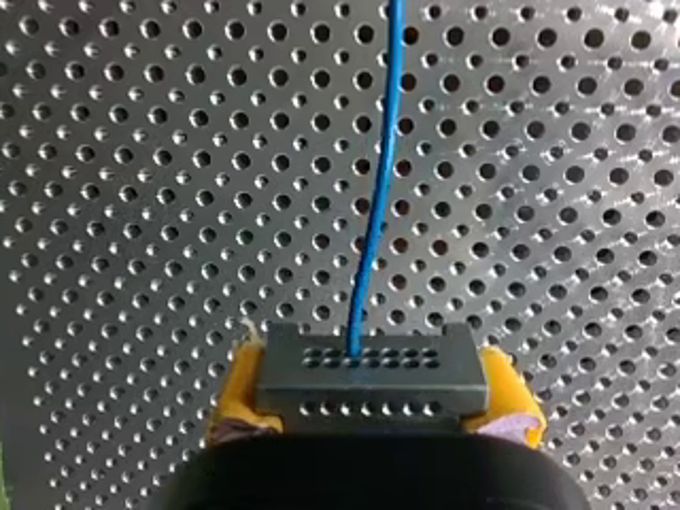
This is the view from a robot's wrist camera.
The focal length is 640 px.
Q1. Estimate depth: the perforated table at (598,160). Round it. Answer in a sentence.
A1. The perforated table at (598,160) is at a depth of 12 in.

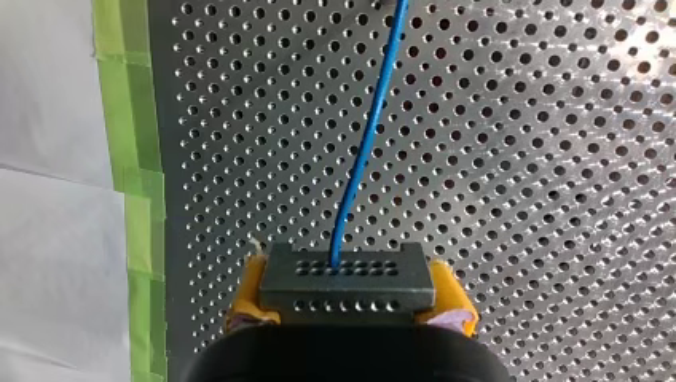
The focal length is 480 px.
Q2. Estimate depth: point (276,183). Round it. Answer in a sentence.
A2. Point (276,183) is at a depth of 16 in.

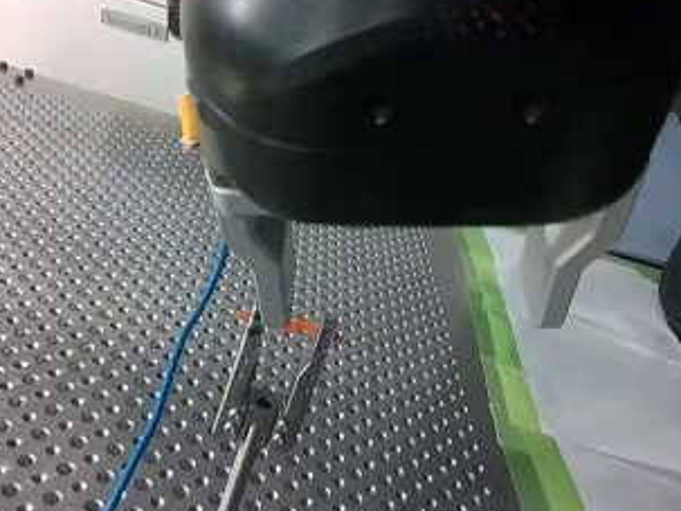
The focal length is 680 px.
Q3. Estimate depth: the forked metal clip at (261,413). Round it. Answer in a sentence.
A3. The forked metal clip at (261,413) is at a depth of 10 in.

